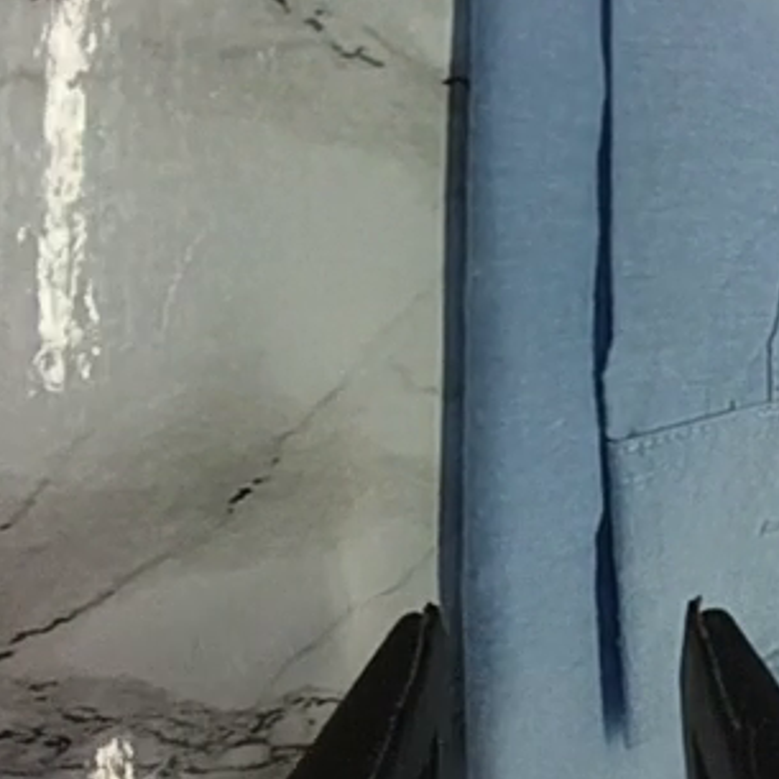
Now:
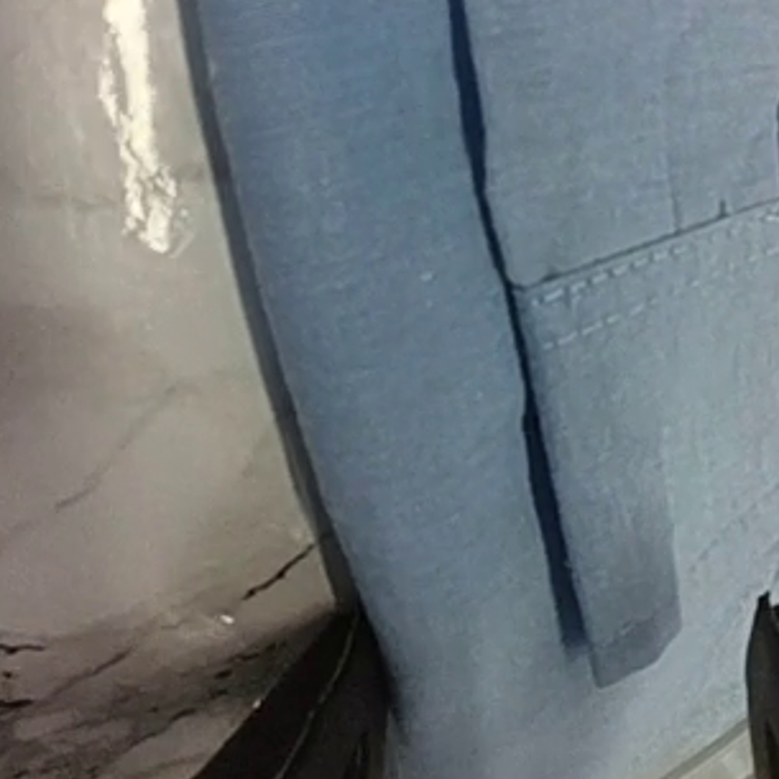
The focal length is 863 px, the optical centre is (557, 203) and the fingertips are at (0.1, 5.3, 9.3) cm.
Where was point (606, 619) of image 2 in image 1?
[639, 687]
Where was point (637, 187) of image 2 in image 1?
[686, 383]
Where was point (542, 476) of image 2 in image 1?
[607, 574]
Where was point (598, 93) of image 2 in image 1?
[675, 320]
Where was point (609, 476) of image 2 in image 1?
[652, 580]
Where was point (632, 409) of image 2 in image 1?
[669, 535]
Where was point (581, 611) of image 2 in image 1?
[622, 679]
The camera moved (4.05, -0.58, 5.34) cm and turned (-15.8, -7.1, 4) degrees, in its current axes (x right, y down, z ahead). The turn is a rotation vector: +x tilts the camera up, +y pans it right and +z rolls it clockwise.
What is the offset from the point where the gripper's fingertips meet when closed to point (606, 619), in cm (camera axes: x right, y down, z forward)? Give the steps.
Match in image 1: (639, 687)
Lens distortion: too large to triangulate
Depth by eye ≈ 11.5 cm
Right of the camera ≈ 0.7 cm
Down from the camera ≈ 6.0 cm
Offset = (right, down, depth) - fingertips = (0.7, 6.0, 11.5) - (0.1, 5.3, 9.3) = (0.6, 0.7, 2.2) cm
Between the fingers? no
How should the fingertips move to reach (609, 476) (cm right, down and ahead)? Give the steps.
Match in image 1: (652, 580)
Lens distortion: too large to triangulate
Depth by eye ≈ 10.9 cm
Right of the camera ≈ 0.7 cm
Down from the camera ≈ 3.6 cm
Offset = (right, down, depth) - fingertips = (0.7, 3.6, 10.9) - (0.1, 5.3, 9.3) = (0.6, -1.7, 1.6) cm
Between the fingers? no
